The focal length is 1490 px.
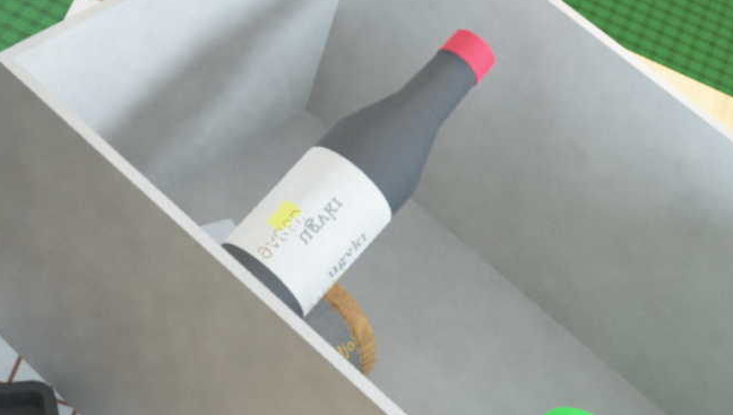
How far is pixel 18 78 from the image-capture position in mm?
737

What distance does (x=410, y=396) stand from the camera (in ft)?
3.082

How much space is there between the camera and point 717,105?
1.202 m

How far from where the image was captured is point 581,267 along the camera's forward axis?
0.967 meters

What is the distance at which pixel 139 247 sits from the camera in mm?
737

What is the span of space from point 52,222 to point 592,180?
33.7cm

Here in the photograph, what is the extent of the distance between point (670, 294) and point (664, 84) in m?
0.145

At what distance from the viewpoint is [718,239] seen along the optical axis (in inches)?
34.60

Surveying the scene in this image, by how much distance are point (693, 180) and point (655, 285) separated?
9.0 centimetres

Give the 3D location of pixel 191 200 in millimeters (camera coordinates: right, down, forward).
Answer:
(-117, -5, 998)

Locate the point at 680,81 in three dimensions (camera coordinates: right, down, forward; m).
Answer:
(0.256, -0.102, 1.210)

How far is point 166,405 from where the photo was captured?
31.41 inches

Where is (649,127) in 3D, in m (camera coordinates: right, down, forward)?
(0.166, -0.047, 0.873)

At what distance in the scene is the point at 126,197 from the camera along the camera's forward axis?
0.723 m

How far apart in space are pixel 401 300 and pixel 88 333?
0.801ft

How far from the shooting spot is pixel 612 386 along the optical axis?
0.985 m

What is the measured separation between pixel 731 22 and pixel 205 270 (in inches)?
79.15
